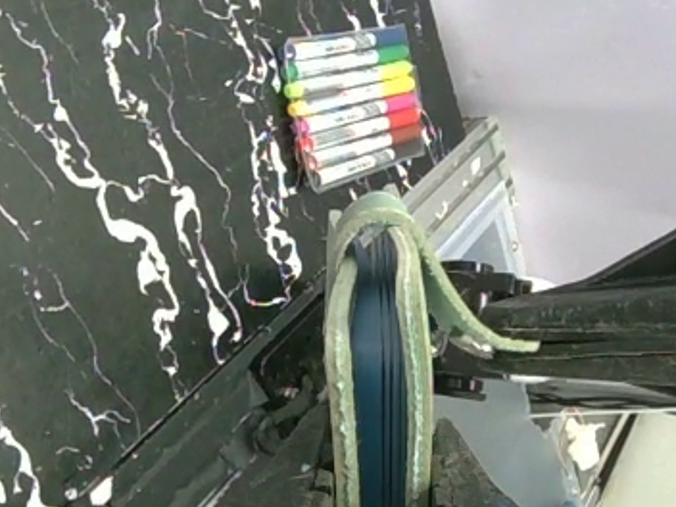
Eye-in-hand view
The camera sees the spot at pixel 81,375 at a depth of 18in.
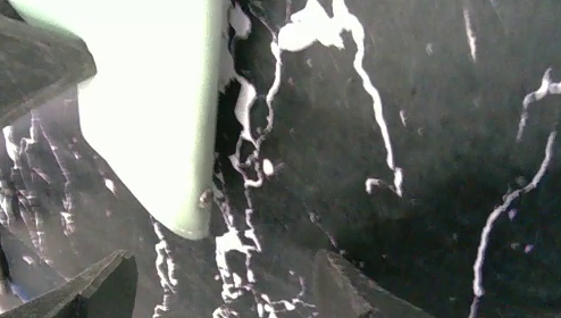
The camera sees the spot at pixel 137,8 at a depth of 6in.
